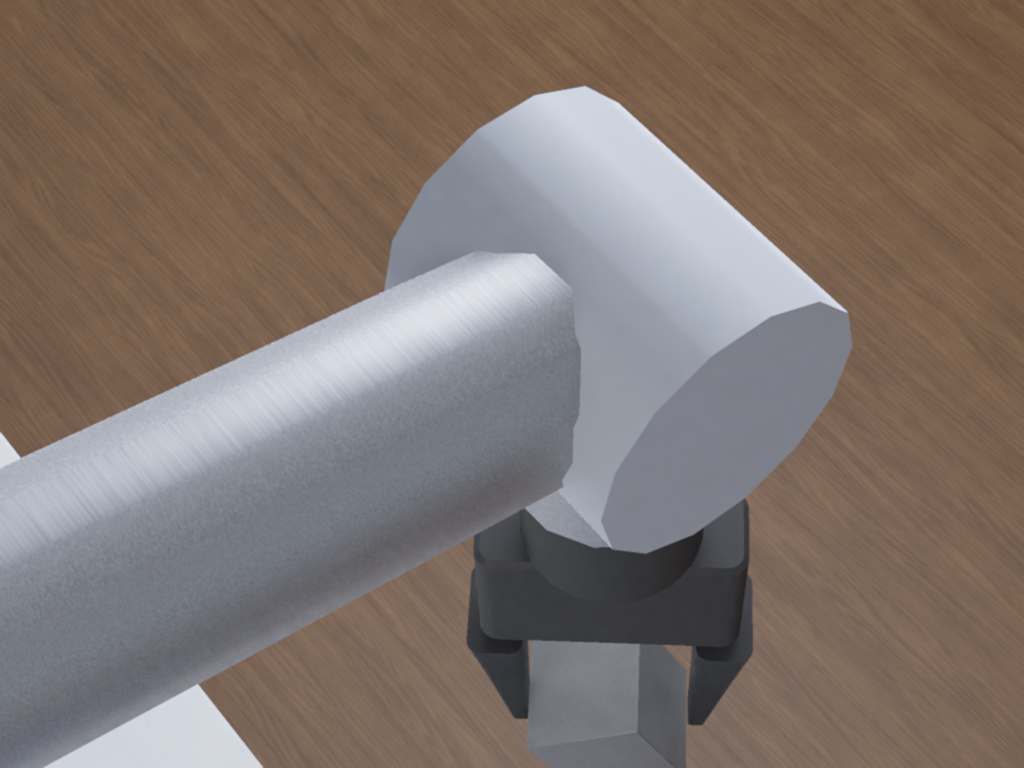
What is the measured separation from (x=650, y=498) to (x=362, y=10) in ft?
6.420

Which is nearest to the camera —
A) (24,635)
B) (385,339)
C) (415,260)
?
(24,635)

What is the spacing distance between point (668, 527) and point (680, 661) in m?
1.406

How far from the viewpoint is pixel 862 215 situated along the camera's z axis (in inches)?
89.50

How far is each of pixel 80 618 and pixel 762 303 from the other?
0.187 metres

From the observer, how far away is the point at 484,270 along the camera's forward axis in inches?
21.76

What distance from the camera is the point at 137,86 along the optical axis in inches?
94.17

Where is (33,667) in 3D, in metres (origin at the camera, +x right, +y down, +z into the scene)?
(-0.105, 0.062, 0.471)

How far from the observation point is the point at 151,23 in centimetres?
244.8

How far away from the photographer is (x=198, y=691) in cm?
107.8

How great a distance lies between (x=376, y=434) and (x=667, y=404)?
7.4 centimetres

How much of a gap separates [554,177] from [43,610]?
0.593 feet

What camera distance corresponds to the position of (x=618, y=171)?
56.5 centimetres

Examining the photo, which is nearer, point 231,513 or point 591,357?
point 231,513

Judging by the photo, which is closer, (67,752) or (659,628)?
(67,752)

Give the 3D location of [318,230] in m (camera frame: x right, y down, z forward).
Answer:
(-0.206, -0.163, 2.270)

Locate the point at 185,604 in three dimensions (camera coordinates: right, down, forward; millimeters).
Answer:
(-75, 51, 490)

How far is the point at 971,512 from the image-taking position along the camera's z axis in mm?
2060

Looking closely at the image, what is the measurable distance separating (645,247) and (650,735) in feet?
0.926

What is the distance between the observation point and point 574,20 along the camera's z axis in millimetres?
2443

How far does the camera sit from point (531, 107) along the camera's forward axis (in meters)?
0.578

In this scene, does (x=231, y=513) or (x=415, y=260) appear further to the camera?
(x=415, y=260)

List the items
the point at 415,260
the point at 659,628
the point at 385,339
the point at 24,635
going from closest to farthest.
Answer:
the point at 24,635
the point at 385,339
the point at 415,260
the point at 659,628
